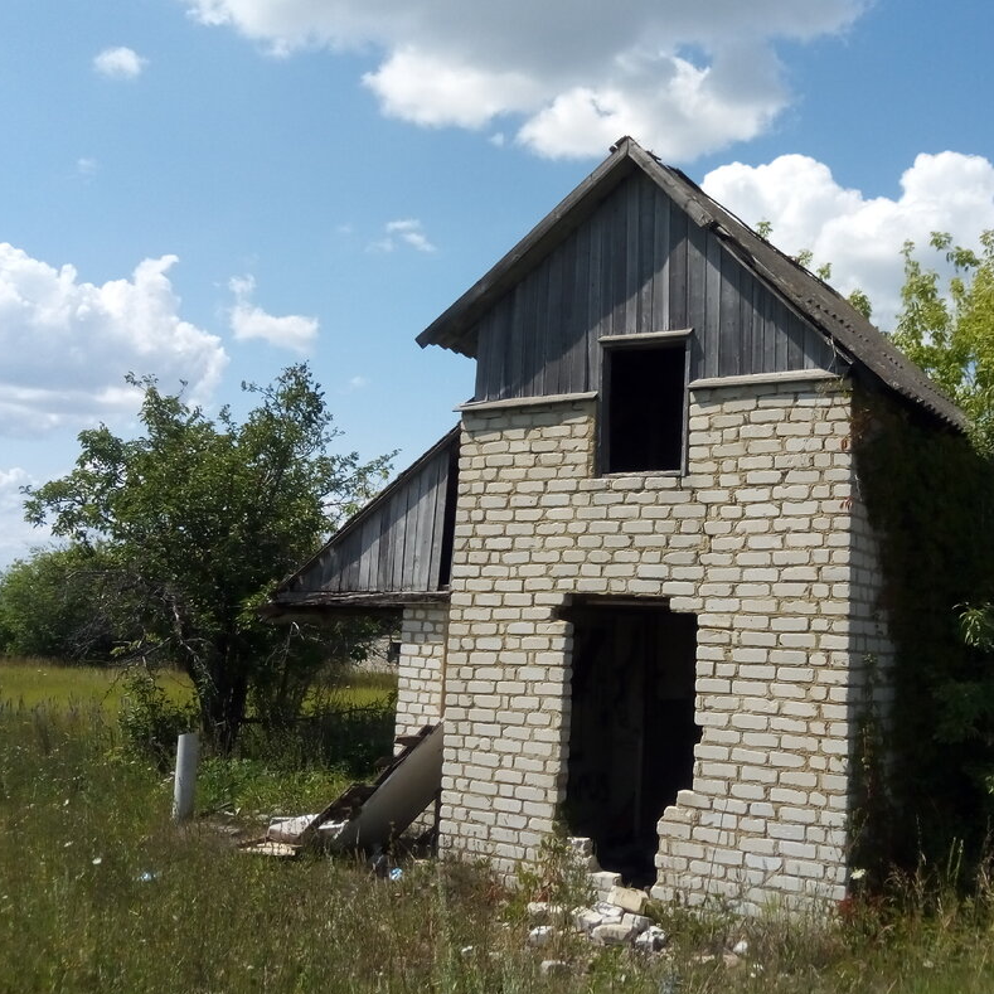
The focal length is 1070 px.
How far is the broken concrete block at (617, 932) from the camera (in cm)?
775.0
